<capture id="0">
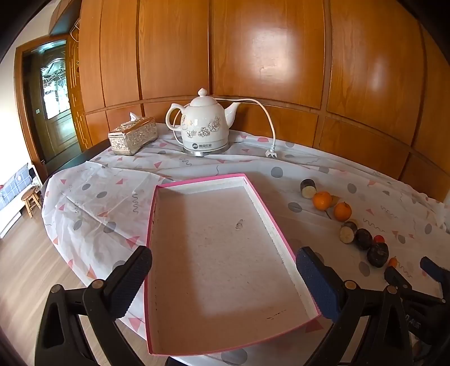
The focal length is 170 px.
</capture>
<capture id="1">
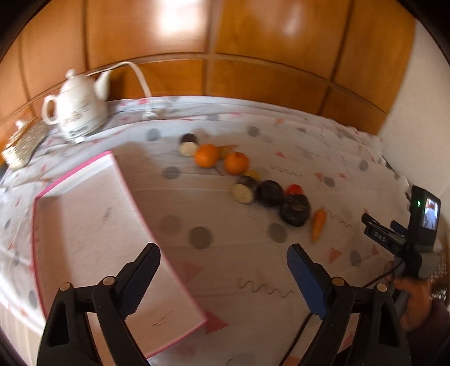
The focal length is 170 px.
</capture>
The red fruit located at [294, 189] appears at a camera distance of 25.8 centimetres.
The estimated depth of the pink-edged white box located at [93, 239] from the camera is 17.9 centimetres.
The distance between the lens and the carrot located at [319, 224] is 22.9 centimetres.
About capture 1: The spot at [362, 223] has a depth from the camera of 25.7 centimetres.
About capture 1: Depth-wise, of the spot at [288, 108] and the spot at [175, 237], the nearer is the spot at [175, 237].
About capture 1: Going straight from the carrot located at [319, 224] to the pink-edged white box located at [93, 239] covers 32.3 centimetres.
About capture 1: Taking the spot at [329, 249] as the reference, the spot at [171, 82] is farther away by 18.0 centimetres.
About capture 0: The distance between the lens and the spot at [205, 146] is 48.9 centimetres.
